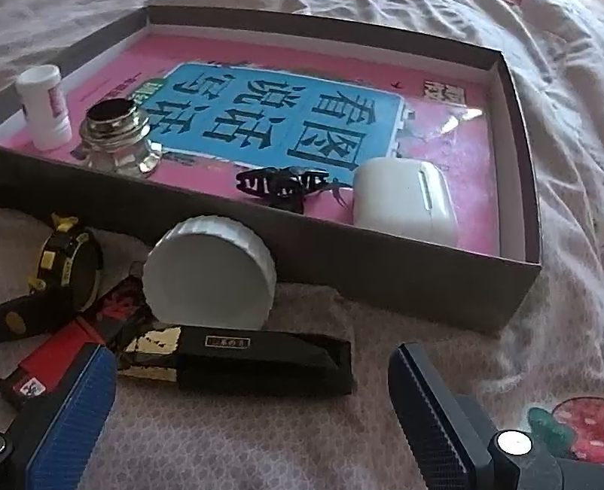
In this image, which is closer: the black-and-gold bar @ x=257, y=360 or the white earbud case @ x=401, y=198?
the black-and-gold bar
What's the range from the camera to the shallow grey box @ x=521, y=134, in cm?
22.3 cm
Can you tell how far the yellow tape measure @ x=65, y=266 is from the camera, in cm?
16.3 cm
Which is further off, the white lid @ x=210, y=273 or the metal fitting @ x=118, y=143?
the metal fitting
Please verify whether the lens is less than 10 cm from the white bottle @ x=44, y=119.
nope
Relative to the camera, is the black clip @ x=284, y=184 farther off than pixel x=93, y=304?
yep
